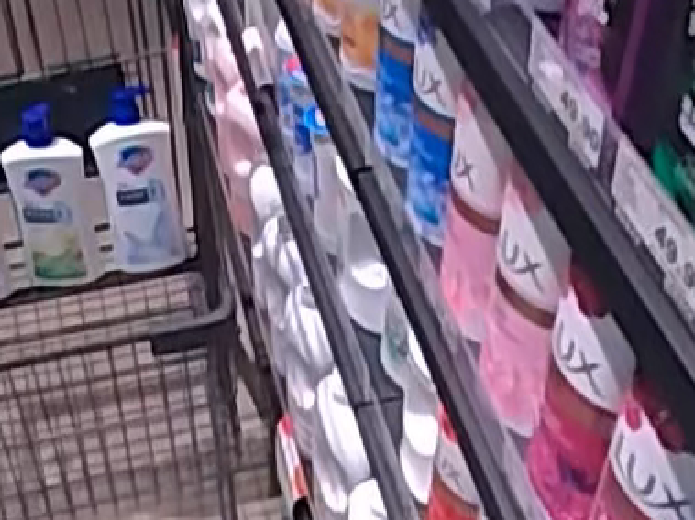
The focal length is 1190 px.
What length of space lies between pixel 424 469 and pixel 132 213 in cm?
55.9

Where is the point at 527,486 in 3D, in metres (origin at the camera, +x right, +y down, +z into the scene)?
(0.118, 0.152, 0.816)

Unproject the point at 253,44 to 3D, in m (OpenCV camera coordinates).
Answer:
(-0.136, -0.308, 1.698)

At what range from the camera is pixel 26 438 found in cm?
112.3

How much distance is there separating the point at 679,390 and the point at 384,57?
1.739 ft

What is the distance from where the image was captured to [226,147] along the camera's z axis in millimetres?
2058

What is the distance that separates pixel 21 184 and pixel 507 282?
2.855 feet

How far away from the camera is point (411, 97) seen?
0.998 meters

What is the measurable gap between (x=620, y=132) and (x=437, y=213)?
1.411 ft

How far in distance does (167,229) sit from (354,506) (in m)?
0.442

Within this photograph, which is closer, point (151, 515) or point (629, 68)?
point (629, 68)

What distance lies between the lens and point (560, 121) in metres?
0.615

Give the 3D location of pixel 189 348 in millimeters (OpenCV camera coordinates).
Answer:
(-146, 82, 1087)

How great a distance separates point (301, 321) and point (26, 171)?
408 mm

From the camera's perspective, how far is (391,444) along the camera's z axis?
1.270 metres

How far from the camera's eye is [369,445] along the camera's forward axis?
51.66 inches

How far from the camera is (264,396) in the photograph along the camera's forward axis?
6.422ft

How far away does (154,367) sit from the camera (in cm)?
108.1

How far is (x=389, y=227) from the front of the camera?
1.064m
